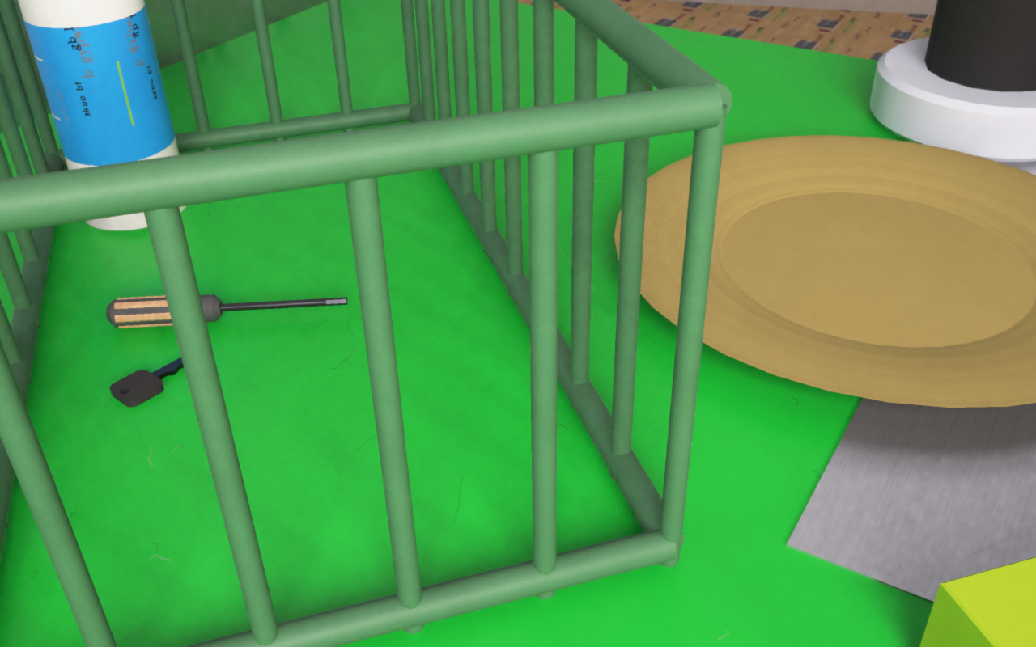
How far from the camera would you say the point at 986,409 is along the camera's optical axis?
1.367ft

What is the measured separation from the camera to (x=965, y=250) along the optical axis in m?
0.517

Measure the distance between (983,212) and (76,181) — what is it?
0.481 metres

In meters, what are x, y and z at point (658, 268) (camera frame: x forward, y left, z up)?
(0.491, -0.069, 0.027)

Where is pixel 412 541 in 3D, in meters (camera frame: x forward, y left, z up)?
(0.306, 0.032, -0.067)

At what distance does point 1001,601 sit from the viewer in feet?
0.937

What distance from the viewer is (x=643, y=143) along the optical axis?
1.009 feet

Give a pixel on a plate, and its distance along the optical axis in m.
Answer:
(861,267), 0.505 m

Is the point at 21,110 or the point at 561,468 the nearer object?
the point at 561,468

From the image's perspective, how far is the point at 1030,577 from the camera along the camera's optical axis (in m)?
0.293

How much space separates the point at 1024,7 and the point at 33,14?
0.545m

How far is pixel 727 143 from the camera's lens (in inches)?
25.33

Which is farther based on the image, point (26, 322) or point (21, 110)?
point (21, 110)

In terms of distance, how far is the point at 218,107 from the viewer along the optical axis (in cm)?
70.9

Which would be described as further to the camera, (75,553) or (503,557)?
(503,557)

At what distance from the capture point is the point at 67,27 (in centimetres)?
49.6

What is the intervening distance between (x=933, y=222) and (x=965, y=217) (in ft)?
0.062

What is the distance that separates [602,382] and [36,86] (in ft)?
1.304
